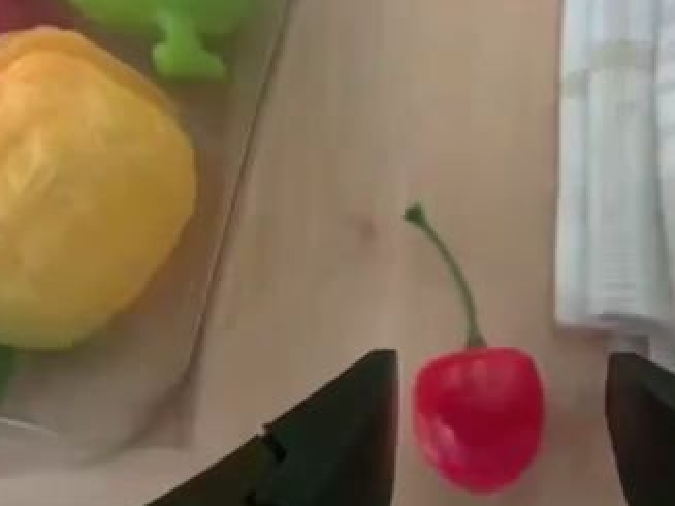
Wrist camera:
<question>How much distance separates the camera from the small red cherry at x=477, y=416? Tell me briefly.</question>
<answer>The camera is 4.4 in from the small red cherry at x=477, y=416.</answer>
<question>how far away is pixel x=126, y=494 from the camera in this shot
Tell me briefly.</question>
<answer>Close to 5.6 in.</answer>
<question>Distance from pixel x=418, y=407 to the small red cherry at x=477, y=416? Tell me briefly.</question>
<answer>0.5 in</answer>
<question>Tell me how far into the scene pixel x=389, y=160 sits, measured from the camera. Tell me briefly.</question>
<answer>Roughly 5.9 in.</answer>
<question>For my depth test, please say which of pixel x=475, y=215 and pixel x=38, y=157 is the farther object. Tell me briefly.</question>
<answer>Probably pixel x=475, y=215.</answer>
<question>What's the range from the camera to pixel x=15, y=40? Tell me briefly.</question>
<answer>Estimated at 4.9 in.</answer>
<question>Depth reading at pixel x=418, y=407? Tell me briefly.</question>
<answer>It's roughly 4.6 in from the lens.</answer>
